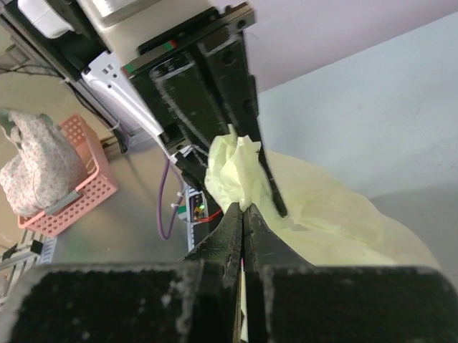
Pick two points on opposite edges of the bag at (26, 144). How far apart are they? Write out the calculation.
Actual size ~ 22.1 cm
Endpoints: (9, 109), (56, 203)
Apparent size = sqrt((56 - 9)**2 + (203 - 109)**2) = 105 px
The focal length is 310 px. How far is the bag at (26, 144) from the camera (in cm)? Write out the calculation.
Depth = focal length * actual size / apparent size = 310 * 22.1 / 105 = 65.2 cm
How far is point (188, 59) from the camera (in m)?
0.155
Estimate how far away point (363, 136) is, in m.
0.584
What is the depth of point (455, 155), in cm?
49.9
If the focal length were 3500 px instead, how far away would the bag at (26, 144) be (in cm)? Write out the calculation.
Depth = focal length * actual size / apparent size = 3500 * 22.1 / 105 = 736.7 cm
